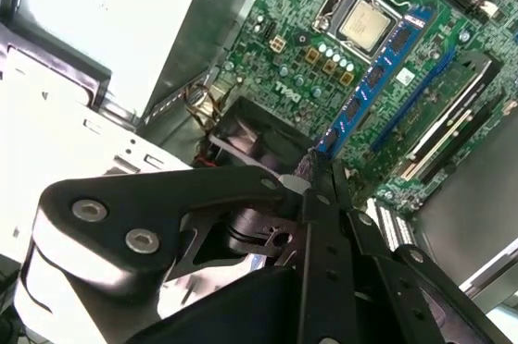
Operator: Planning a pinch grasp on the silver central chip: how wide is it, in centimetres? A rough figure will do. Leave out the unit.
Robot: 3
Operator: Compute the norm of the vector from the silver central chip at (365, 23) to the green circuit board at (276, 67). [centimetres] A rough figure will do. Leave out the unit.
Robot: 8
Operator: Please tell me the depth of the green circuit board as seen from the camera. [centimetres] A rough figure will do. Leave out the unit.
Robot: 33
